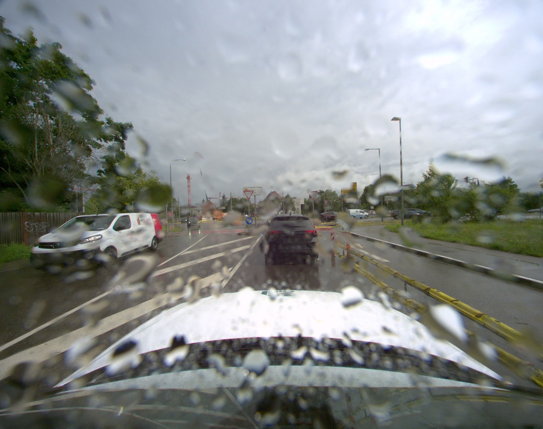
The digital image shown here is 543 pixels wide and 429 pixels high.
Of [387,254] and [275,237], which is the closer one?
[275,237]

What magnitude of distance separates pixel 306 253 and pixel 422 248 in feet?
15.9

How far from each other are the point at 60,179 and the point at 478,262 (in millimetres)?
18916

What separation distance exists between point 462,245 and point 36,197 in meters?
21.2

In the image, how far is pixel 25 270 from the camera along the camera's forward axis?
7.23m

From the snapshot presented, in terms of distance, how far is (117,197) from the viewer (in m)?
34.3

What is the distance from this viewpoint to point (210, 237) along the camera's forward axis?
49.4 ft

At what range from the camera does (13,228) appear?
909 centimetres

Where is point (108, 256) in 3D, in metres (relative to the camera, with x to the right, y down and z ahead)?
(-5.78, 1.47, 7.03)

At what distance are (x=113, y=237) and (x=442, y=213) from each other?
22975 millimetres

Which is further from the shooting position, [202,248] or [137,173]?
[137,173]

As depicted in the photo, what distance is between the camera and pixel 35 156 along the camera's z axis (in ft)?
36.9

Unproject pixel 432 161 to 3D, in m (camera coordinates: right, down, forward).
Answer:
(15.09, -4.96, 19.55)

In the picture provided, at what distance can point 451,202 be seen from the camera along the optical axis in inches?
676

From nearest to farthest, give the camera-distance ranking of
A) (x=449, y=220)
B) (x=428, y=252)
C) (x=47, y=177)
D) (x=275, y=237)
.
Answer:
(x=275, y=237) < (x=428, y=252) < (x=47, y=177) < (x=449, y=220)

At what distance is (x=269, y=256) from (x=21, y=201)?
43.8ft

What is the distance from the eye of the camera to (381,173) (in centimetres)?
2647

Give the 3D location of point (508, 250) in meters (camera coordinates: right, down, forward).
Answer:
(7.48, 1.16, 6.51)

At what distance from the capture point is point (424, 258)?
6624 mm

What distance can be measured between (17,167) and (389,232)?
23.4 metres

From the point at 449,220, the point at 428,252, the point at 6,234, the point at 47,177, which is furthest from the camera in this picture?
the point at 449,220

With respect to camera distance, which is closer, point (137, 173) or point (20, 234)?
point (20, 234)

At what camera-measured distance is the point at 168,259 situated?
25.6 ft
